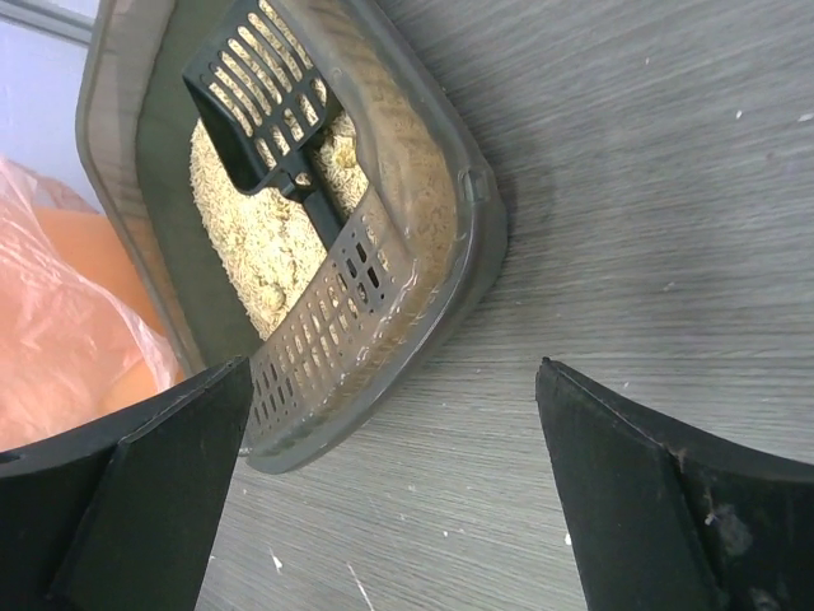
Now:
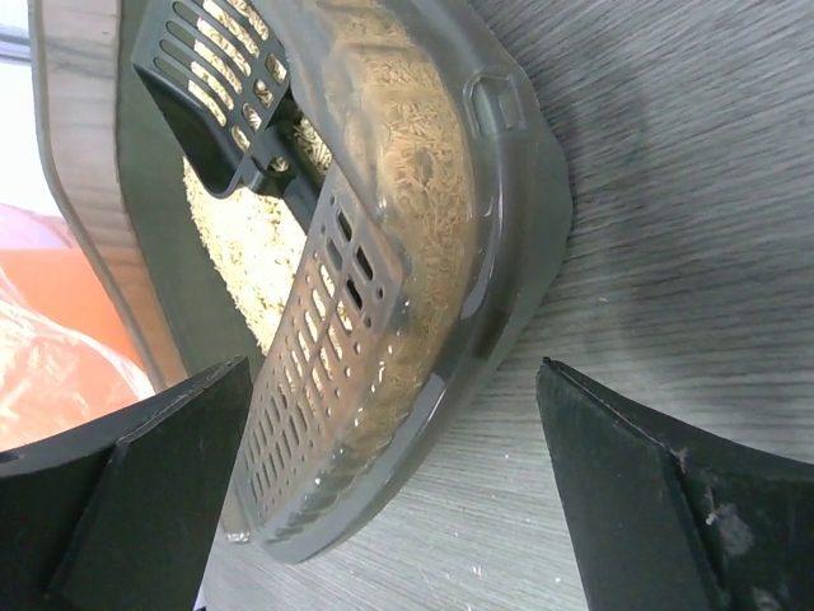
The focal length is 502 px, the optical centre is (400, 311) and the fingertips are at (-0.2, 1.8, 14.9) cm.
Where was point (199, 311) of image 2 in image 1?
[199, 280]
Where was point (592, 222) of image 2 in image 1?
[517, 254]
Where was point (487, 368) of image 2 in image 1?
[438, 343]
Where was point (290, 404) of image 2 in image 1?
[288, 370]
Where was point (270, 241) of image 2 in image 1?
[276, 232]
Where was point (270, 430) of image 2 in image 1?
[265, 386]
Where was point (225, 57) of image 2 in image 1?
[262, 86]
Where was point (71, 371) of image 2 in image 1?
[87, 316]
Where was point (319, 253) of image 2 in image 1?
[339, 264]
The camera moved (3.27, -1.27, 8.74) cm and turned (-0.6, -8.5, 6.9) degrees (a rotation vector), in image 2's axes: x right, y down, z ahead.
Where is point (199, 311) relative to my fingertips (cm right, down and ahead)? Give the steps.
In image 1: (199, 280)
Lens distortion: small
Corrected for the turn = (199, 280) rotated by (0.6, 8.5, -6.9) degrees = (278, 295)
Parallax in x = 278 − 199 = 79 px
Pixels from centre = 278 − 400 = -122 px
Depth = (focal length × move right − pixels from centre × move ahead) ÷ parallax = (502 × 3.27 − (-122) × 8.74) ÷ 79 = (1641.54 − (-1066.28)) ÷ 79 = 2707.82 ÷ 79 = 34.3 cm
Right of the camera = (x − centre x) × depth ÷ focal length = (199 − 400) × 34.3 ÷ 502 = -13.7 cm
Down from the camera = (y − centre y) × depth ÷ focal length = (311 − 311) × 34.3 ÷ 502 = 0.0 cm
From the fingertips = (right, down, depth) − fingertips = (-13.7, 0.0, 34.3) − (-0.2, 1.8, 14.9) = (-13.5, -1.8, 19.4) cm
Between the fingers? no
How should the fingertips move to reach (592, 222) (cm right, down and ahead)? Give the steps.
In image 1: (517, 254)
Lens distortion: small
Corrected for the turn = (517, 254) rotated by (0.6, 8.5, -6.9) degrees = (590, 227)
Parallax in y = 227 − 222 = 5 px, too small to triangulate
Estimated depth ≈ 16.3 cm
Right of the camera = (x − centre x) × depth ÷ focal length = (592 − 400) × 16.3 ÷ 502 = 6.2 cm
Down from the camera = (y − centre y) × depth ÷ focal length = (222 − 311) × 16.3 ÷ 502 = -2.9 cm
From the fingertips = (right, down, depth) − fingertips = (6.2, -2.9, 16.3) − (-0.2, 1.8, 14.9) = (6.4, -4.7, 1.4) cm
Between the fingers? no
